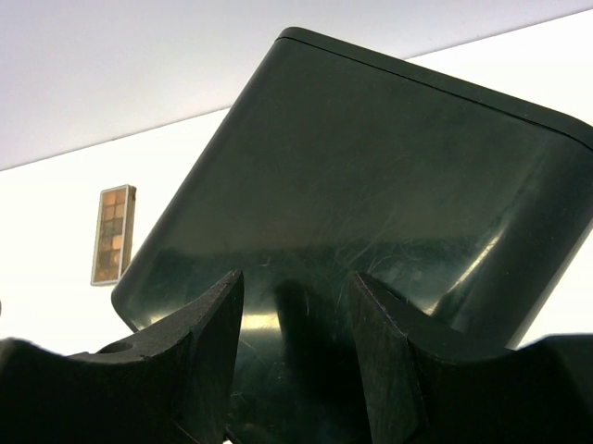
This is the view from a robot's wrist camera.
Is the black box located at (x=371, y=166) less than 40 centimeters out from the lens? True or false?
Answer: True
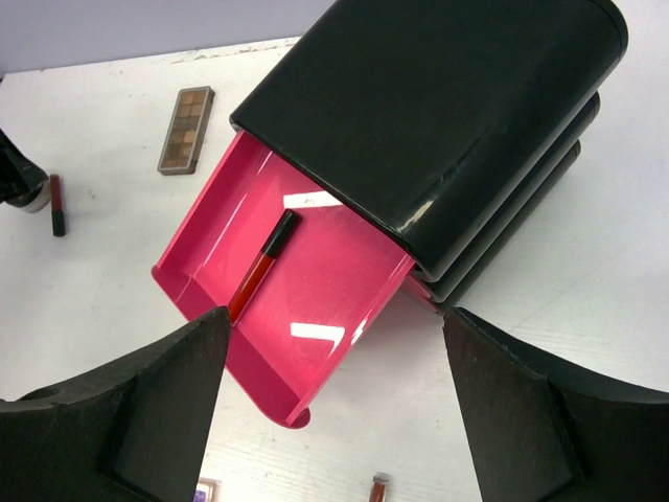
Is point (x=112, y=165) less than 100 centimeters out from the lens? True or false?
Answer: True
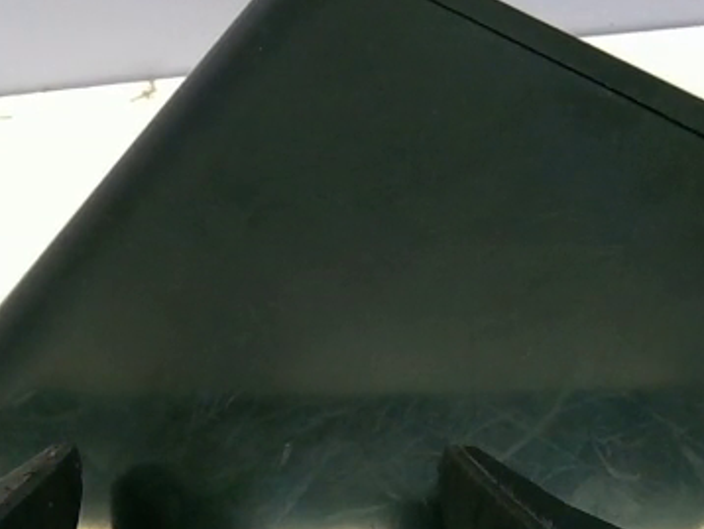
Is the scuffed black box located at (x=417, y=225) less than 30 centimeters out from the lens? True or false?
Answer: True
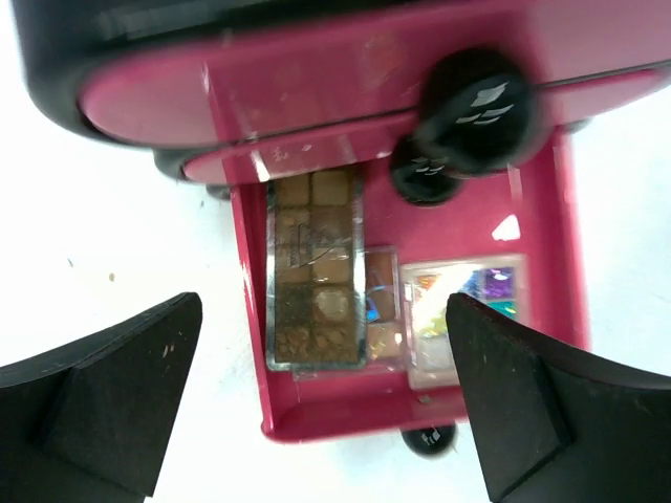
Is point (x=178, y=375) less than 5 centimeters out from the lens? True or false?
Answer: False
